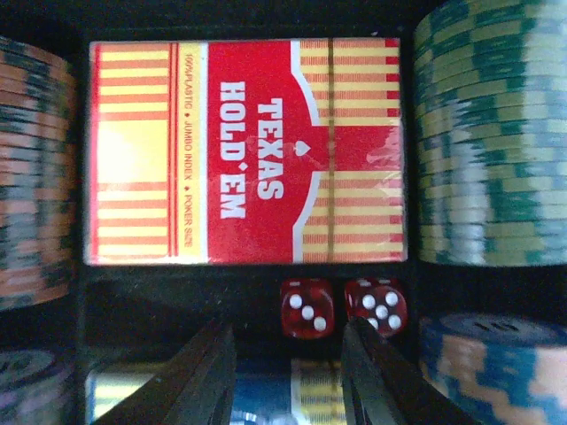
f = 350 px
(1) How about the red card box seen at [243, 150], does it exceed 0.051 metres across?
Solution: yes
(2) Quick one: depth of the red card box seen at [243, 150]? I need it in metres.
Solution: 0.099 metres, roughly.
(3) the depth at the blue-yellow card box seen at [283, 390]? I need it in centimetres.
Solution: It's roughly 9.8 centimetres from the lens.
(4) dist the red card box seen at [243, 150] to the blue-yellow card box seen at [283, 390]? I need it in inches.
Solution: That's roughly 2.7 inches.
